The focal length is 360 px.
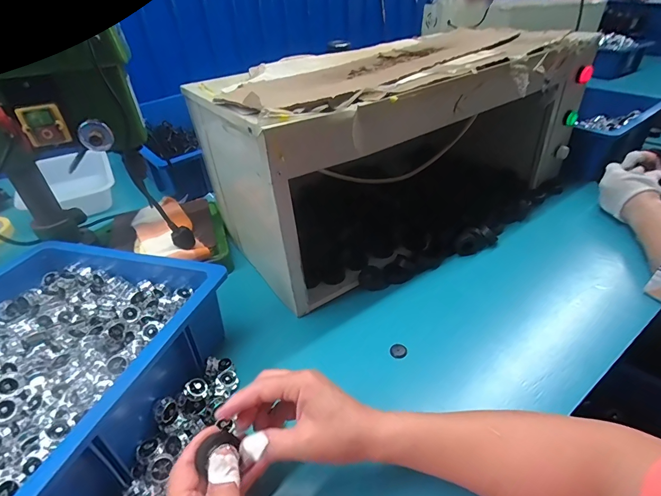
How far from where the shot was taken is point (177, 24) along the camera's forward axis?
55.8 centimetres

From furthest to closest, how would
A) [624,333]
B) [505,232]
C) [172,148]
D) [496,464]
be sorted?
1. [172,148]
2. [505,232]
3. [624,333]
4. [496,464]

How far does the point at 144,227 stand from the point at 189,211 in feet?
0.367

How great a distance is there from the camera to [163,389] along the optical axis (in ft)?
1.349

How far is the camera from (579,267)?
1.915 feet

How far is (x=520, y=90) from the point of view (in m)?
0.622

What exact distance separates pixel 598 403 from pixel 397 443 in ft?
1.876

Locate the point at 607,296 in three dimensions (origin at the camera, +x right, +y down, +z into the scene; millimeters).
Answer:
(406, 72, 535)

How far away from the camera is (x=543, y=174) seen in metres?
0.835

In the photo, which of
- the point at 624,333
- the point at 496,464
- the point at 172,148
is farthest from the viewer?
the point at 172,148

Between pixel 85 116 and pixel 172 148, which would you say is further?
pixel 172 148

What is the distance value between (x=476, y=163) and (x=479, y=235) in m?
0.299

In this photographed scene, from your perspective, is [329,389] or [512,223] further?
[512,223]

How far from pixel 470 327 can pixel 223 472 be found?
0.351 metres

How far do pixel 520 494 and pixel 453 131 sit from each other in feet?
2.199

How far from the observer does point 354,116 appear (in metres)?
0.434

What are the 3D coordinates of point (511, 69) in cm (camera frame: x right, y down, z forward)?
(30.2, -29.9, 61.0)

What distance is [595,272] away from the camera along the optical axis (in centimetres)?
57.5

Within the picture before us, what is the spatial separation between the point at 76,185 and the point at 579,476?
3.269 feet

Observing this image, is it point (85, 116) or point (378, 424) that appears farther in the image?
point (85, 116)

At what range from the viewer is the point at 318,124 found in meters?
0.410

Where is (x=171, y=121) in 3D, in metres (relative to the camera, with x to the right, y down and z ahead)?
(-0.486, -0.386, 1.112)

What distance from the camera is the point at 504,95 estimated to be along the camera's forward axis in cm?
61.7
